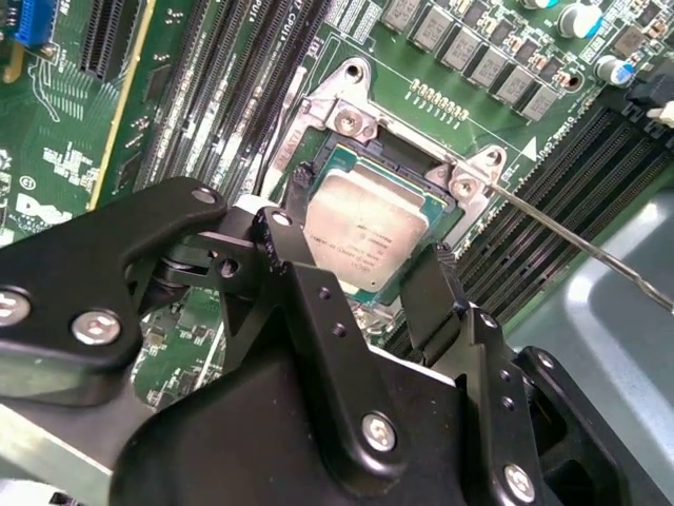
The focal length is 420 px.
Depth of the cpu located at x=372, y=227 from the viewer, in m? 0.149
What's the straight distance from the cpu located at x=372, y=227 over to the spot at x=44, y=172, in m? 0.116
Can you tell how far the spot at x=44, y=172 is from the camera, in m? 0.144
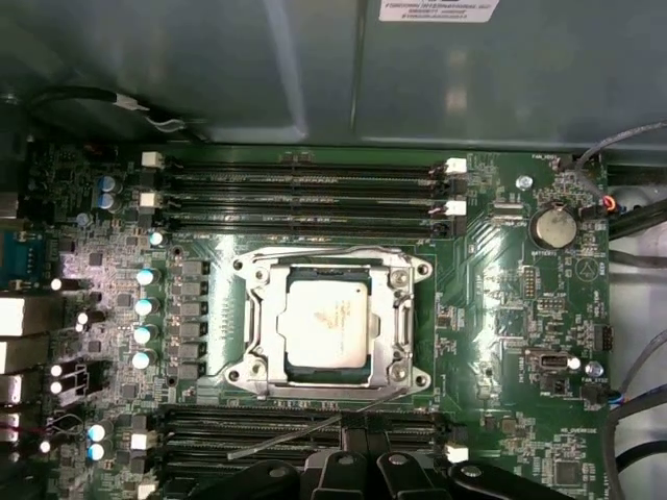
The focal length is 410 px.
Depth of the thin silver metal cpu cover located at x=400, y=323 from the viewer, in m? 0.203
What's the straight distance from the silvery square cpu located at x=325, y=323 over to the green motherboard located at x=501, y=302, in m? 0.090
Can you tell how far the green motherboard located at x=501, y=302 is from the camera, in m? 0.209
